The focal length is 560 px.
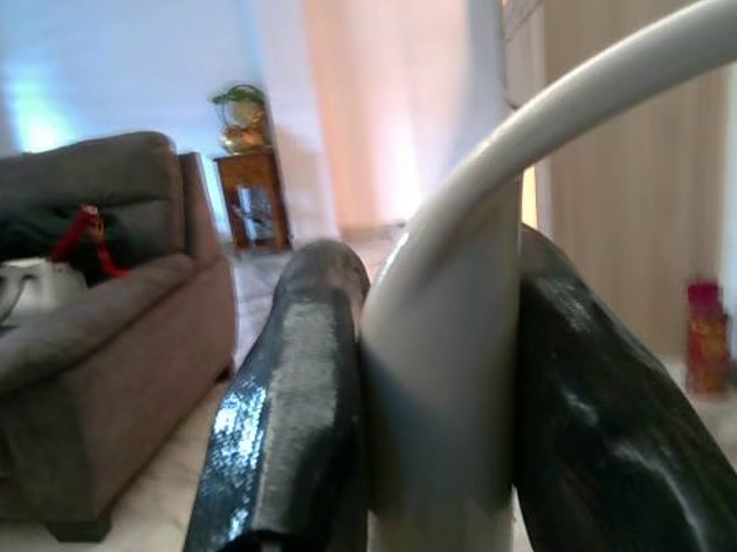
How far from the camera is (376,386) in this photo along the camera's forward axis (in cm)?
7.0

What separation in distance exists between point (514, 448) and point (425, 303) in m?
0.023

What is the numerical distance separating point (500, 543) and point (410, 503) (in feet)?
0.047

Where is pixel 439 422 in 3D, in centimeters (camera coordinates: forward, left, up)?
(7.0, -0.9, -1.8)

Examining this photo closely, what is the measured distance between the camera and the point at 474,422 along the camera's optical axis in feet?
0.228

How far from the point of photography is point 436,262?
63mm

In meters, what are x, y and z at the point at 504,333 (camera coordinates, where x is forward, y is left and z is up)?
(0.067, -0.016, -0.007)

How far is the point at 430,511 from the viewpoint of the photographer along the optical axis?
74mm

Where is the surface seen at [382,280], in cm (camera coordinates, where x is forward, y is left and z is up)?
(6.7, -0.2, 0.0)

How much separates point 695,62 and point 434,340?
0.200ft

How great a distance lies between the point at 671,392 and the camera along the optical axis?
0.066 metres

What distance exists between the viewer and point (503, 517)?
0.249ft

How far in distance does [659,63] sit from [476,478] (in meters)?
0.066

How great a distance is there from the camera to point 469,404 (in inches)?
2.70

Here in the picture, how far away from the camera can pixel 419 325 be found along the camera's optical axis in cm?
6.6

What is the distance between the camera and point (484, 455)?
0.071 meters

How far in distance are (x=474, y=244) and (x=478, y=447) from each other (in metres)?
0.026
